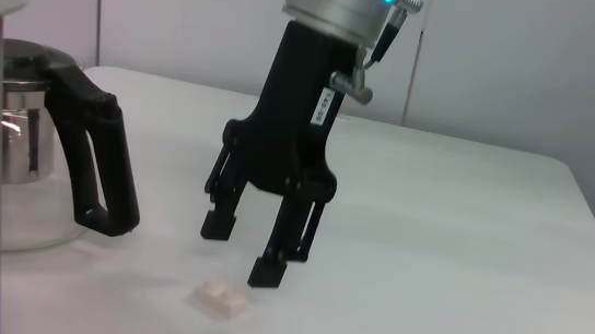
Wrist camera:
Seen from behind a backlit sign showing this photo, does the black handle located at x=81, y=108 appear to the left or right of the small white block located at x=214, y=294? right
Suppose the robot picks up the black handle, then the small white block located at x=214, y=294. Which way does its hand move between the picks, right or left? right
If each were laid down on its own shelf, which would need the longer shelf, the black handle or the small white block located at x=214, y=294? the black handle
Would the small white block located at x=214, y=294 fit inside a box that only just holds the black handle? yes
